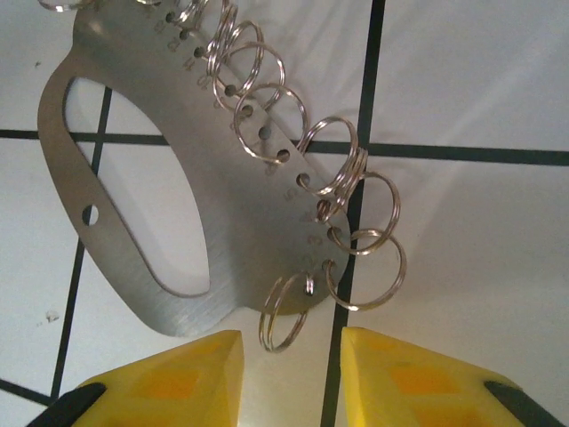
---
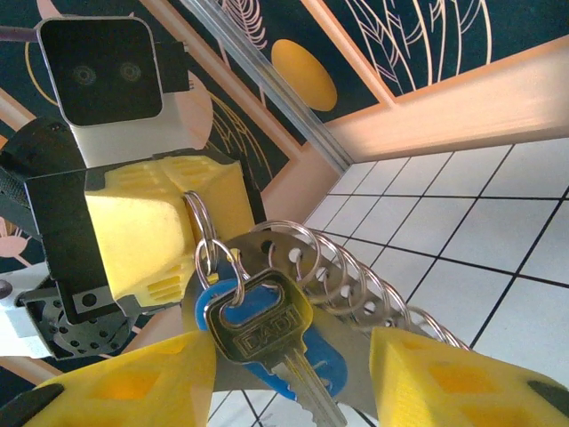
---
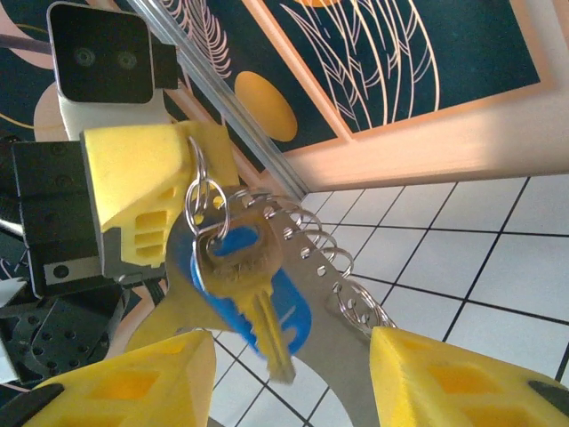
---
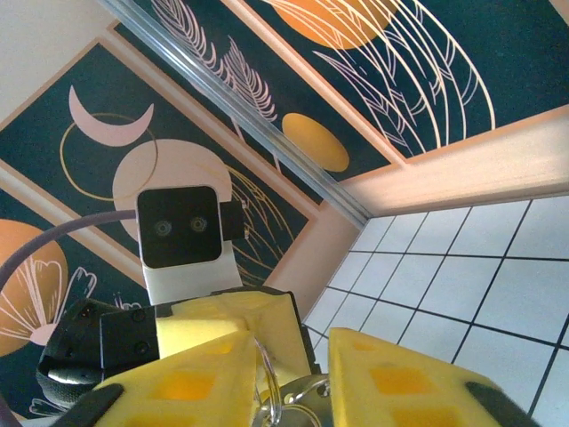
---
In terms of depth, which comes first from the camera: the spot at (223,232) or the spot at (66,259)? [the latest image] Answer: That's the spot at (223,232).
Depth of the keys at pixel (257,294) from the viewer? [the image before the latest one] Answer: The keys at pixel (257,294) sits about 108 millimeters away.
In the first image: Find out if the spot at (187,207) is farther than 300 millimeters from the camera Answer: No.
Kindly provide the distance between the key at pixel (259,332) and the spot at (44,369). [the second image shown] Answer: I get 793 millimeters.
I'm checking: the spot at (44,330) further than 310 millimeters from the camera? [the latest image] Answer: Yes.
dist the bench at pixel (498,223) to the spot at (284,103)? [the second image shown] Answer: Around 557 millimeters, point to point.
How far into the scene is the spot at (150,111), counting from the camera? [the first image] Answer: Close to 128 millimeters.
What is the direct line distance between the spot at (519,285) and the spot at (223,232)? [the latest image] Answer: I'd say 389 millimeters.
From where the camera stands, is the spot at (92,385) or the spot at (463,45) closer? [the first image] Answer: The spot at (92,385) is closest.
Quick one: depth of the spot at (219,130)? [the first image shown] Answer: I'd estimate 118 millimeters.
